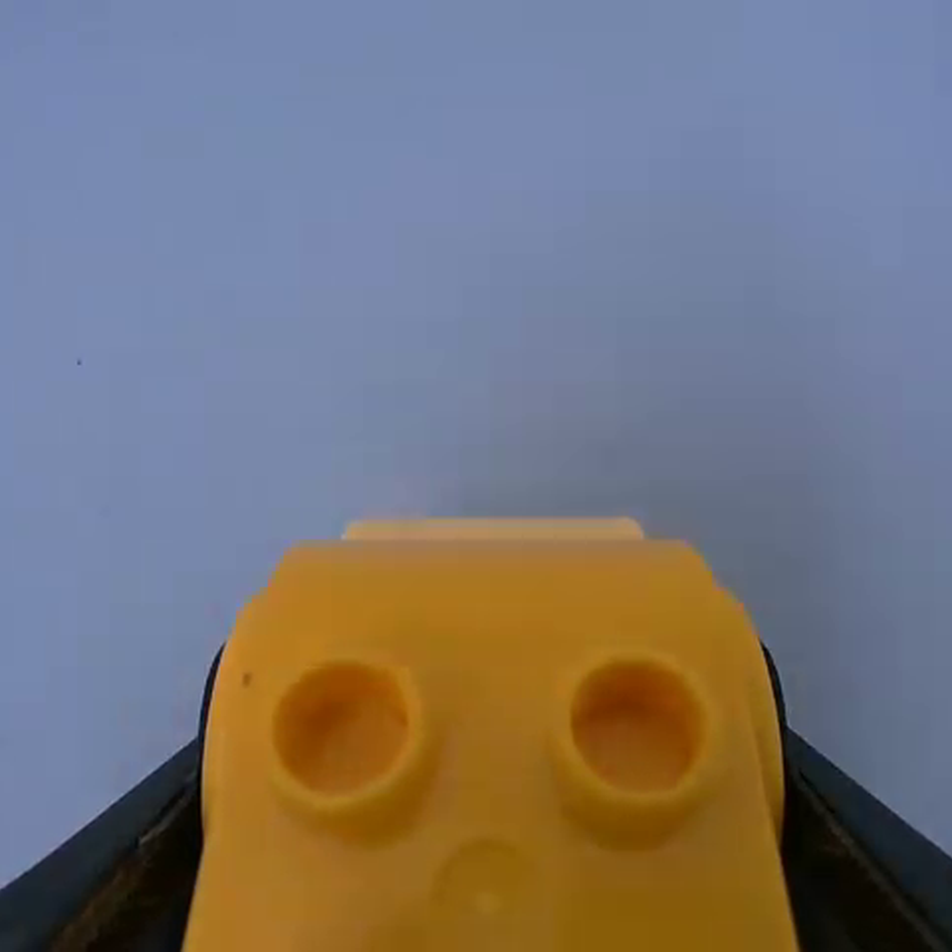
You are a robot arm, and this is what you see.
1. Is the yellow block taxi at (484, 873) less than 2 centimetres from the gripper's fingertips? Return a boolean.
false
